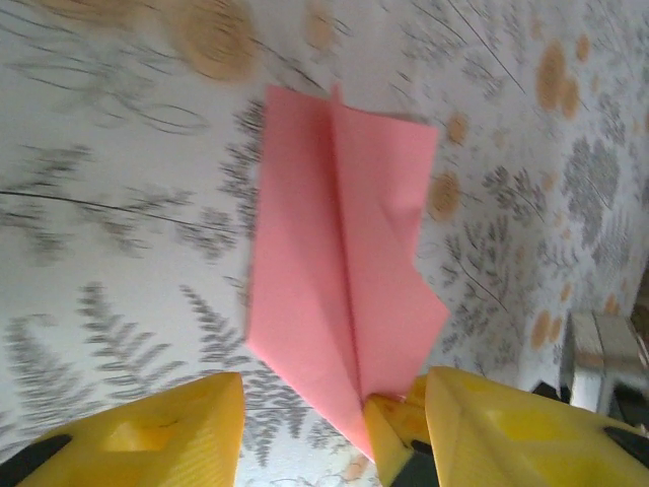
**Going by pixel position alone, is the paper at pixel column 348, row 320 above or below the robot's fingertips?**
The paper at pixel column 348, row 320 appears above the robot's fingertips in the picture.

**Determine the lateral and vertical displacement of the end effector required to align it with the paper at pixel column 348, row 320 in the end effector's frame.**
In the gripper frame, pointing the fingers straight at the paper at pixel column 348, row 320 calls for a shift of 0.8 cm right and 4.6 cm down.

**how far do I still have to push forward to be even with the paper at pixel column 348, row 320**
The approach depth from the fingertips to the paper at pixel column 348, row 320 is about 8.8 cm.

